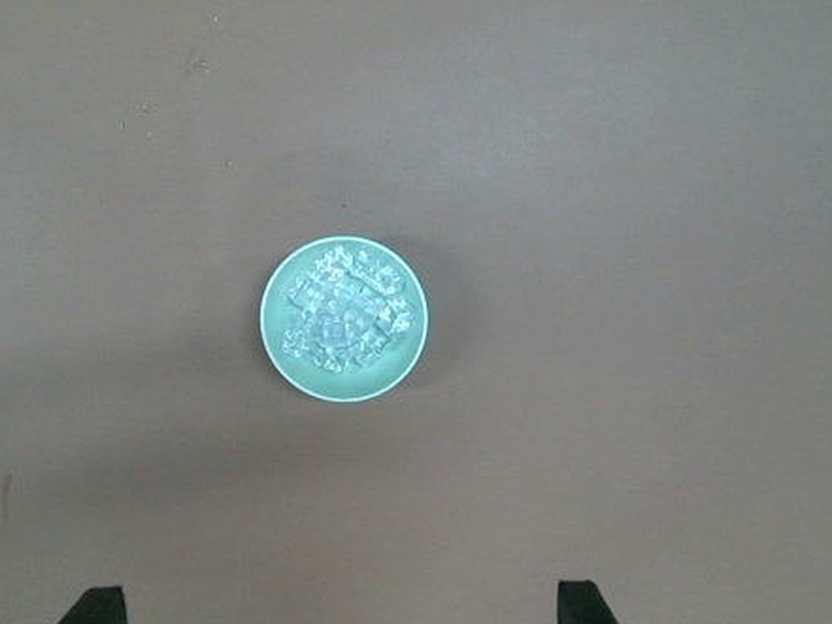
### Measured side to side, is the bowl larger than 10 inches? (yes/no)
no

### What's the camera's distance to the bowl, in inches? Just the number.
23.8

